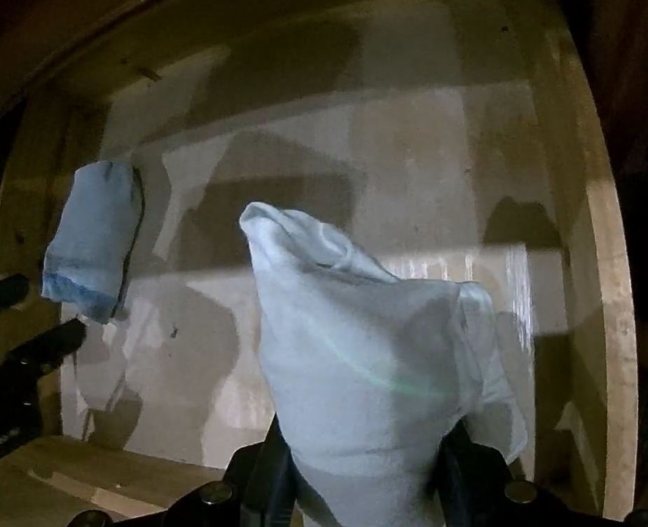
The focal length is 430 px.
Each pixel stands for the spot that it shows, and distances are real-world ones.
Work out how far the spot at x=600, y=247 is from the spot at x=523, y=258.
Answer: roughly 0.070 m
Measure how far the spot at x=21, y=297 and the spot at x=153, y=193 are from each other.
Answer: roughly 0.111 m
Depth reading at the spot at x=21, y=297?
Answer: roughly 0.215 m
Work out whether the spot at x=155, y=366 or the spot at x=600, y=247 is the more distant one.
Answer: the spot at x=155, y=366
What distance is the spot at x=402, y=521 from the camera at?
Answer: roughly 0.095 m
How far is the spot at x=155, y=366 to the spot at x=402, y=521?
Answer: roughly 0.192 m
